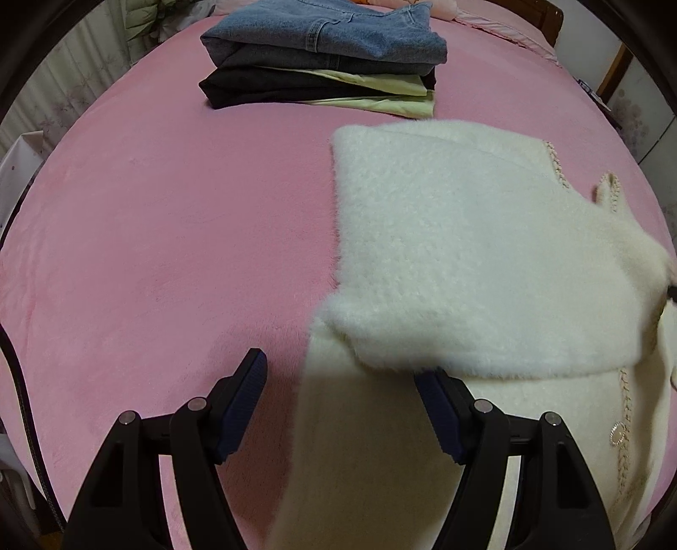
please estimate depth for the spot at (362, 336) 0.12 m
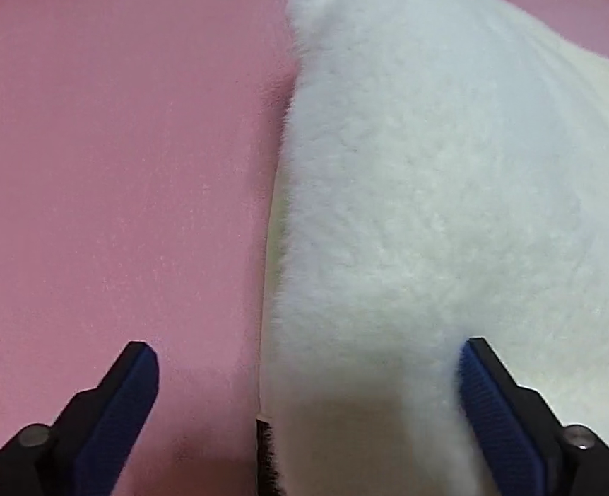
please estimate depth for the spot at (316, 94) 0.13 m
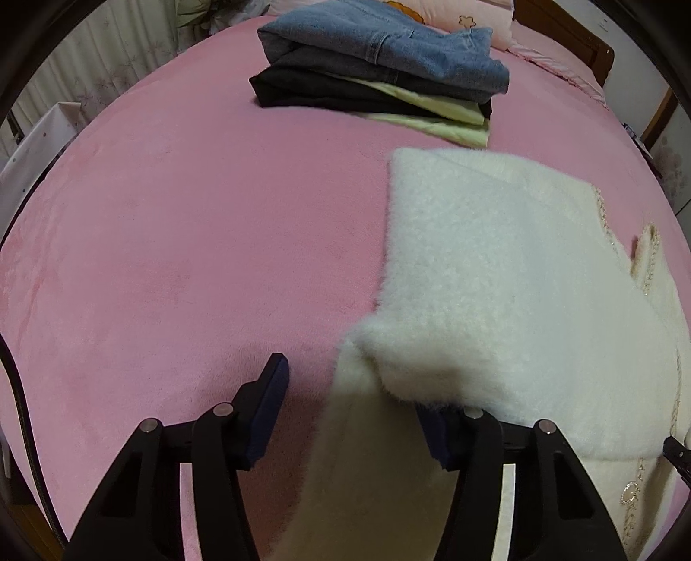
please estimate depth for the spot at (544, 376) 0.10 m
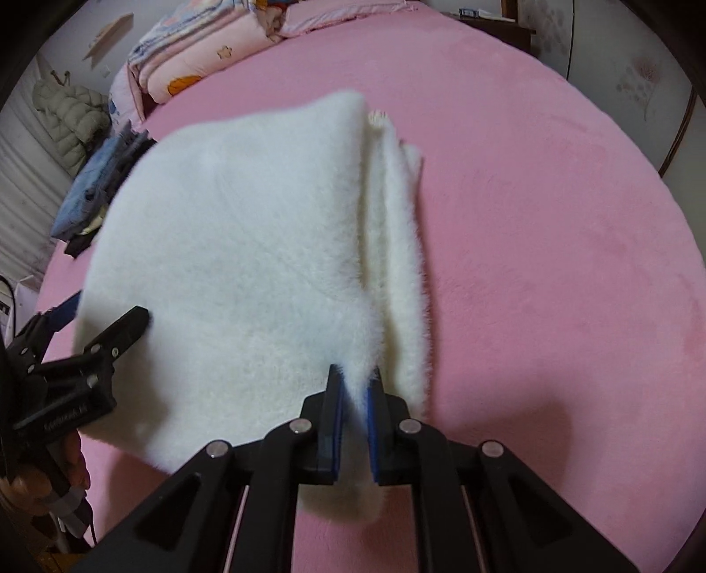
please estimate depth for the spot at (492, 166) 0.18 m
